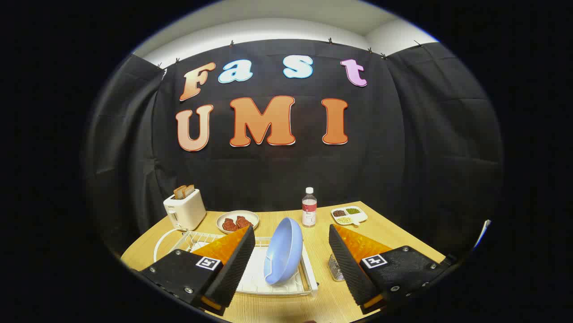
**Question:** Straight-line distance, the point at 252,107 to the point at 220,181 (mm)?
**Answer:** Looks like 483 millimetres.

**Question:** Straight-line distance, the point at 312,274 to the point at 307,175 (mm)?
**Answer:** Looks like 614 millimetres.

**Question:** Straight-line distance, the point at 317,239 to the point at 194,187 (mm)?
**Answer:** Looks like 735 millimetres.

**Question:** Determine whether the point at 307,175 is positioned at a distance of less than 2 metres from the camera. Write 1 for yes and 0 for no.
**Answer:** 1

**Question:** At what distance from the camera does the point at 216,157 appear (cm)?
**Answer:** Around 71.6 centimetres.

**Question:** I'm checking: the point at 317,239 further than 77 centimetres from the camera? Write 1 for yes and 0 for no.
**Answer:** 0

